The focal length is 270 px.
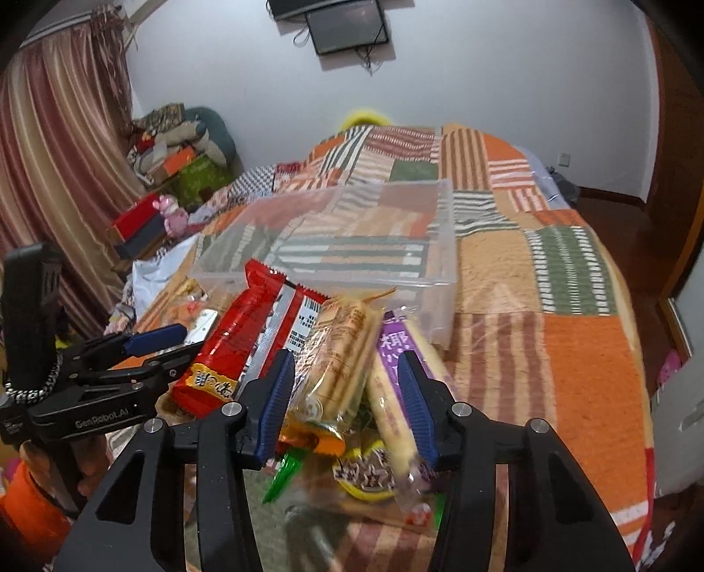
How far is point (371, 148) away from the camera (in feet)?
2.030

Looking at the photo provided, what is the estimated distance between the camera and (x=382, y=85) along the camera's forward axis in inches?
46.39

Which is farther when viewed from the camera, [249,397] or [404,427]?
[404,427]

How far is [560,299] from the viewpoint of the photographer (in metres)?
0.201

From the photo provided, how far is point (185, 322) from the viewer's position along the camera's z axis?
0.864 feet

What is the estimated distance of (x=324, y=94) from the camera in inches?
50.09

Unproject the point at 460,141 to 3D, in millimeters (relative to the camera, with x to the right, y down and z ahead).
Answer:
(308, -399, 596)

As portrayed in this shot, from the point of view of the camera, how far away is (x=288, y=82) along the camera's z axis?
1236 millimetres

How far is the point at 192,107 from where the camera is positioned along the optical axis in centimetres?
137.8

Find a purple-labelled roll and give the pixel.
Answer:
(391, 383)

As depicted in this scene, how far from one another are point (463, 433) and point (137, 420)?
0.140m

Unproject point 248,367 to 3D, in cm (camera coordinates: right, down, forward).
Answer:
(-5.4, 4.3, 14.4)

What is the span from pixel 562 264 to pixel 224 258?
409 millimetres

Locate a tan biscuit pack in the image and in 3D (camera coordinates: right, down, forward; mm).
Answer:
(339, 365), at (-3, 36, 131)

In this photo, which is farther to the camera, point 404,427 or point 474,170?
point 474,170

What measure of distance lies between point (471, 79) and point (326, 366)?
1.648 meters

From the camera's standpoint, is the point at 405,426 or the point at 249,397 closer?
the point at 249,397

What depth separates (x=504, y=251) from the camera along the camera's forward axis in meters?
0.252

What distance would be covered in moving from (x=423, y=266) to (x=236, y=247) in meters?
0.256
